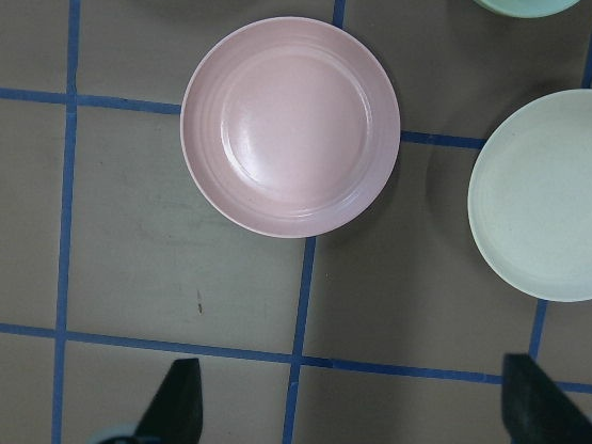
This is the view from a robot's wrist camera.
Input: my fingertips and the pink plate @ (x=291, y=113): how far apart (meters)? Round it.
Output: 0.34 m
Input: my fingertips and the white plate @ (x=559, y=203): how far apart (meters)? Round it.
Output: 0.40 m
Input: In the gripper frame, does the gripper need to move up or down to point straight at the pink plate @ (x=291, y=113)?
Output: up
